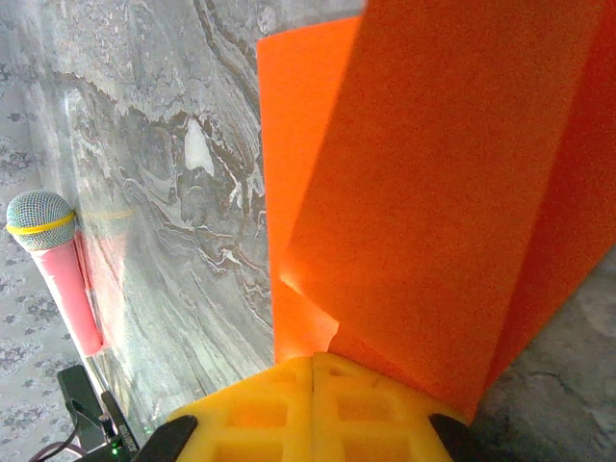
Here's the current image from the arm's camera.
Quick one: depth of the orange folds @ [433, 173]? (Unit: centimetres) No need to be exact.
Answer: It's 6cm away.
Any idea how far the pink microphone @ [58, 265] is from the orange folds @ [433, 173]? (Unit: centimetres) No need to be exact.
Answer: Around 40cm.
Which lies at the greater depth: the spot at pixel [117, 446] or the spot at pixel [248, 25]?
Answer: Probably the spot at pixel [117, 446].
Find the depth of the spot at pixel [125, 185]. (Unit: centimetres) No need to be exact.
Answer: Maybe 20cm.
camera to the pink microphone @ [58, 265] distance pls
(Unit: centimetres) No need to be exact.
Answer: It's about 36cm away.
